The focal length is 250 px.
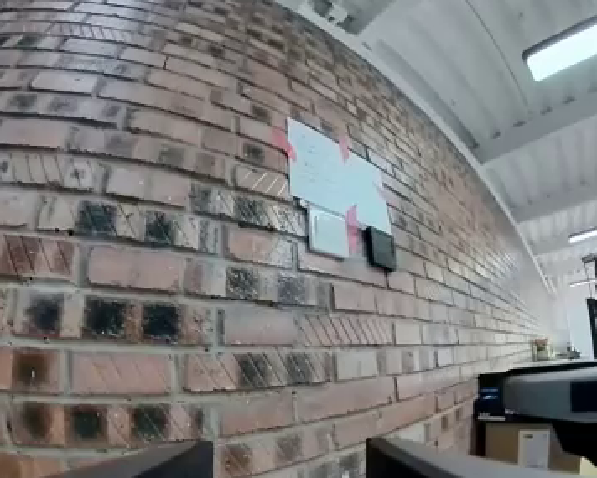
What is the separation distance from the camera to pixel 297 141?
1.800ft

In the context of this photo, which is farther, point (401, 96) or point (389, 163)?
point (401, 96)

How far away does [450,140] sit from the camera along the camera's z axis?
1.54 m

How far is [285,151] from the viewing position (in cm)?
51.2

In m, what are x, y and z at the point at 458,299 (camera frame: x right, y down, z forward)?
(0.541, 0.175, 0.763)

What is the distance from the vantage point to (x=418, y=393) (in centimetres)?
47.7

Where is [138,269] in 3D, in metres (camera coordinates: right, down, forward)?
(-0.192, 0.028, 0.274)

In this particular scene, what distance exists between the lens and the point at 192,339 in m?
0.27

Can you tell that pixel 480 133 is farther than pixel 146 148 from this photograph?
Yes

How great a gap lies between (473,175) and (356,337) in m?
1.78

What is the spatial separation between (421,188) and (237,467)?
94.6 centimetres

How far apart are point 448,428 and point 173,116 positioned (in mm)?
945

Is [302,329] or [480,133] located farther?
[480,133]

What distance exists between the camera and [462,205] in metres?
1.14

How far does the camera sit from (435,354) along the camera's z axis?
1.865 ft

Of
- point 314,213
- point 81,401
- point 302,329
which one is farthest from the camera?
point 314,213

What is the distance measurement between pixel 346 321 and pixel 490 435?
28.72 inches

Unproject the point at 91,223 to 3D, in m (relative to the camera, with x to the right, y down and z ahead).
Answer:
(-0.249, -0.033, 0.264)

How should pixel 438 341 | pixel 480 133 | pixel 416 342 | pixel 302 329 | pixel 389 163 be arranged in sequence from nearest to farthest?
1. pixel 302 329
2. pixel 416 342
3. pixel 438 341
4. pixel 389 163
5. pixel 480 133

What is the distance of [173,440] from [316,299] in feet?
0.97

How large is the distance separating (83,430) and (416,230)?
2.727ft

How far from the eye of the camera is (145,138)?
0.35 m

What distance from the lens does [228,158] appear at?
425mm
